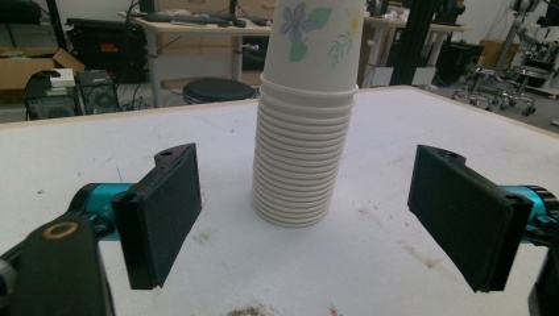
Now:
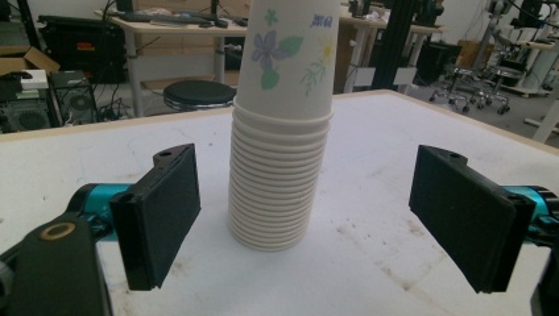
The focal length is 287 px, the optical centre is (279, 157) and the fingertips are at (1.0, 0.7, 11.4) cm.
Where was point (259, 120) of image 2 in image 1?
[286, 92]
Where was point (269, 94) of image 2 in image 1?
[297, 66]
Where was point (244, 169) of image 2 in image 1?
[270, 142]
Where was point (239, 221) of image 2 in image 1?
[263, 197]
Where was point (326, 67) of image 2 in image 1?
[353, 40]
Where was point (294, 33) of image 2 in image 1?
[323, 5]
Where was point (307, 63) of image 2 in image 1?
[335, 35]
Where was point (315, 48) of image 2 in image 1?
[343, 20]
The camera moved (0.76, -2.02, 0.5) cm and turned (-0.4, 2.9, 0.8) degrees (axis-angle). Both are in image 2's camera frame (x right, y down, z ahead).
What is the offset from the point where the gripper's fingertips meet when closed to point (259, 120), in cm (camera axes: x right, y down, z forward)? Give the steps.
Same point in image 1: (286, 92)
Lens distortion: small
Corrected for the turn = (286, 92) rotated by (0.4, -2.9, -0.8) degrees = (271, 90)
Shift in y = 90 - 120 = -30 px
Pixels from centre = 90 - 157 = -67 px
Depth = (focal length * move down - pixels from centre * move ahead) / shift = (287 * (-2.02) - (-67) * 0.5) / (-30) = (-579.74 - (-33.5)) / (-30) = -546.24 / (-30) = 18.2 cm
Right of the camera = (x - centre x) * depth / focal length = (259 - 279) * 18.2 / 287 = -1.3 cm
Down from the camera = (y - centre y) * depth / focal length = (120 - 157) * 18.2 / 287 = -2.3 cm
From the fingertips = (right, down, depth) - fingertips = (-1.3, -2.3, 18.2) - (1.0, 0.7, 11.4) = (-2.3, -3.0, 6.8) cm
Would closing now pinch that exact spot? no
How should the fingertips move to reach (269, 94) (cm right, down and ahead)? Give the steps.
Same point in image 1: (297, 66)
Lens distortion: small
Corrected for the turn = (297, 66) rotated by (0.4, -2.9, -0.8) degrees = (281, 64)
Shift in y = 64 - 94 = -30 px
Pixels from centre = 64 - 157 = -93 px
Depth = (focal length * move down - pixels from centre * move ahead) / shift = (287 * (-2.02) - (-93) * 0.5) / (-30) = (-579.74 - (-46.5)) / (-30) = -533.24 / (-30) = 17.8 cm
Right of the camera = (x - centre x) * depth / focal length = (269 - 279) * 17.8 / 287 = -0.6 cm
Down from the camera = (y - centre y) * depth / focal length = (94 - 157) * 17.8 / 287 = -3.9 cm
From the fingertips = (right, down, depth) - fingertips = (-0.6, -3.9, 17.8) - (1.0, 0.7, 11.4) = (-1.6, -4.6, 6.4) cm
Would closing now pinch that exact spot? no
